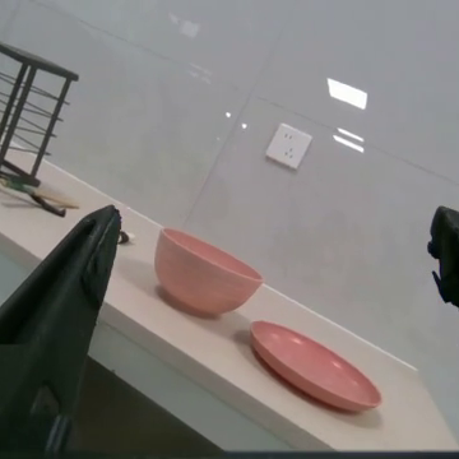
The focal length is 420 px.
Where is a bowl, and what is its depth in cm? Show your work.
Position in the image: (208, 270)
Endpoints: (155, 256), (245, 301)
Size in the image = √((245 − 155)² + (301 − 256)²) = 101 px
True size ≈ 12.1 cm
Depth = focal length × true size ÷ size in the image = 420 × 12.1 ÷ 101 = 50.3 cm
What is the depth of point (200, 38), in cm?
101.5
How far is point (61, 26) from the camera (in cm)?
112.7
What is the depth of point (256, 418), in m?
0.358
